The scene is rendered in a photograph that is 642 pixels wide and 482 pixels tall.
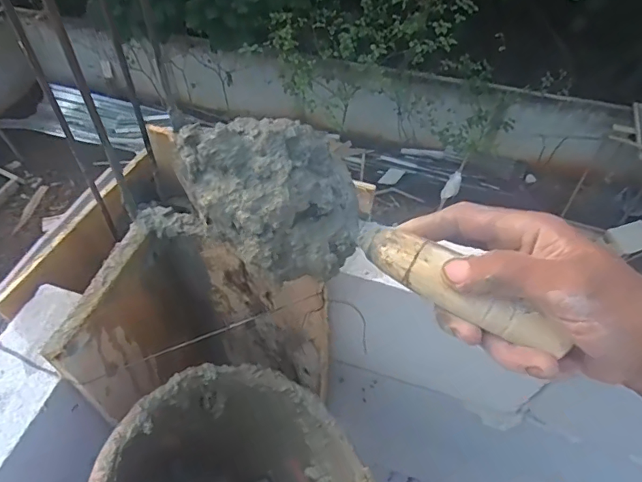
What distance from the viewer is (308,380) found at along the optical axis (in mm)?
614

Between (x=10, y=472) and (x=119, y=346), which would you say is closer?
(x=10, y=472)

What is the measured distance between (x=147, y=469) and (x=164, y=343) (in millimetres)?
123

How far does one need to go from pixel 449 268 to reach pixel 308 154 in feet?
0.399

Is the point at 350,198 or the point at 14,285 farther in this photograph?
the point at 14,285

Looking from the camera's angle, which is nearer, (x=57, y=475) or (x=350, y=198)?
(x=350, y=198)

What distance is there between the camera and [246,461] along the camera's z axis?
0.501 metres

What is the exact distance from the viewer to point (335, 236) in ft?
1.055

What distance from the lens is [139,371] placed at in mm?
481

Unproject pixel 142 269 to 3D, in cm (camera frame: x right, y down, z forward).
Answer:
(-16.2, 2.6, 43.4)

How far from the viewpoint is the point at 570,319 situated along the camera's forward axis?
229mm

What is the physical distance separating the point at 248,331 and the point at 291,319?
3.29 inches

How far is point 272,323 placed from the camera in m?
0.539

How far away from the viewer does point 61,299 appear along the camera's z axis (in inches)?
17.42

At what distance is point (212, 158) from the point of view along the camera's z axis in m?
0.306

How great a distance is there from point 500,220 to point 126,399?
0.391 metres

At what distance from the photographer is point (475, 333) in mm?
273

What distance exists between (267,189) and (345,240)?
6.5 centimetres

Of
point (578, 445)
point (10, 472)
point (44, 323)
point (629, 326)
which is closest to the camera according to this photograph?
point (629, 326)

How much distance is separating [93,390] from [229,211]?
0.230 meters

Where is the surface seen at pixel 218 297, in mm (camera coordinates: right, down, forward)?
(-111, 62, 521)

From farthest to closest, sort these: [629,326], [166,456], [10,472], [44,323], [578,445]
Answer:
[578,445], [166,456], [44,323], [10,472], [629,326]

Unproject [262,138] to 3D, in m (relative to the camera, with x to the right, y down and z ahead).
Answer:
(-0.037, -0.066, 0.306)
